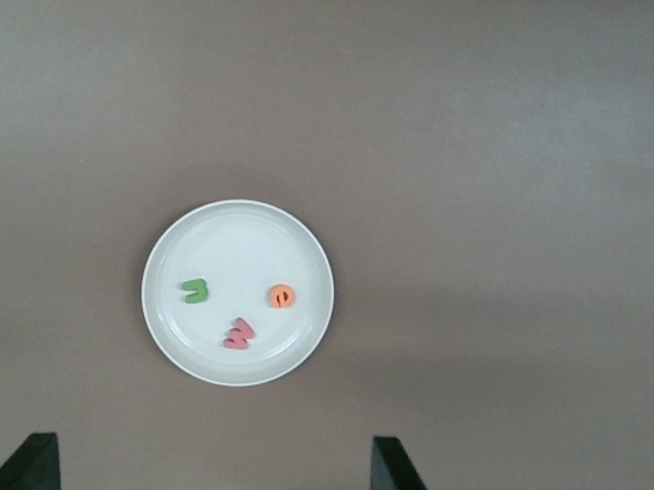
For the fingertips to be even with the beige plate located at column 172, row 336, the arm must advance 40.3 centimetres.
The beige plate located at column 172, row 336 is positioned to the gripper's left.
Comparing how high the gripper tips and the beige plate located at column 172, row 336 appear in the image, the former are lower.
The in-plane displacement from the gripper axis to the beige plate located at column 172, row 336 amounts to 7.4 centimetres to the left and 7.6 centimetres down.
